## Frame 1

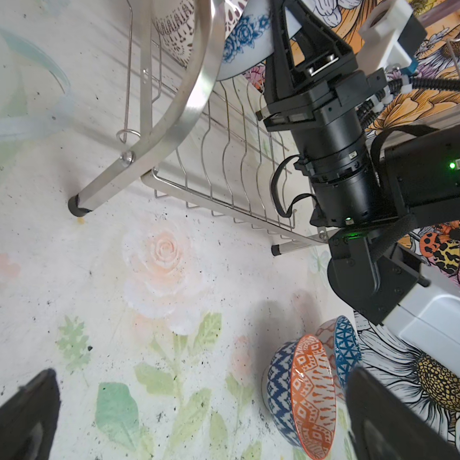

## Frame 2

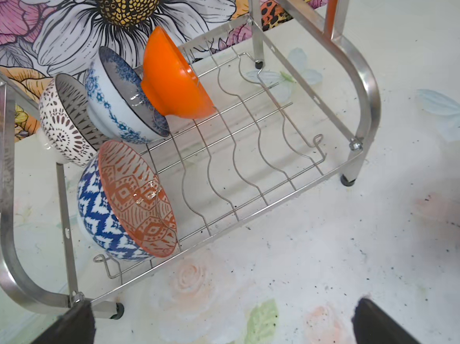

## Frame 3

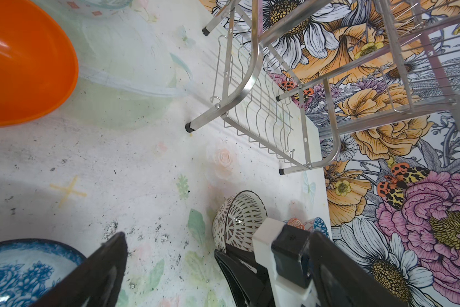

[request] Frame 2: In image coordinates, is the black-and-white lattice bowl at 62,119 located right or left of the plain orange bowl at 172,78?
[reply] left
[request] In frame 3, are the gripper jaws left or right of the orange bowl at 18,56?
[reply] right
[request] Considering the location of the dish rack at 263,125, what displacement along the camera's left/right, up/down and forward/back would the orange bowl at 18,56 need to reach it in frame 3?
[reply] 30.9 centimeters right, then 4.0 centimeters down, then 33.6 centimeters forward
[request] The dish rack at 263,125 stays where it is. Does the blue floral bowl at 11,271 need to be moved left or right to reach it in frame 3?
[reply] right
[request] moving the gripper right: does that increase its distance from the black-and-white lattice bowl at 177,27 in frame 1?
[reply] yes
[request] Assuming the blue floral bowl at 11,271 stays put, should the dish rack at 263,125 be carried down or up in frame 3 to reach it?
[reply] down
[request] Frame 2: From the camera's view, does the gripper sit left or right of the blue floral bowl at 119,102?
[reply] right
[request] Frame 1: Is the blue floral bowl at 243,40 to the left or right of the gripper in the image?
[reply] right
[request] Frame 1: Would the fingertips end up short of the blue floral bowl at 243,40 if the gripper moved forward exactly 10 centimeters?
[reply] yes
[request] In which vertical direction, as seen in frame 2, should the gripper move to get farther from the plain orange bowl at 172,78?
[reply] down
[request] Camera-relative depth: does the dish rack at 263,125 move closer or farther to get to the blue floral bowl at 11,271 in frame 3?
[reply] closer
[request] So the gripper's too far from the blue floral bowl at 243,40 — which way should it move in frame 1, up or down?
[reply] up
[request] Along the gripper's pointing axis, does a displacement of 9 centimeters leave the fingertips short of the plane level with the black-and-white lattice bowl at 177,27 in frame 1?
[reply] yes
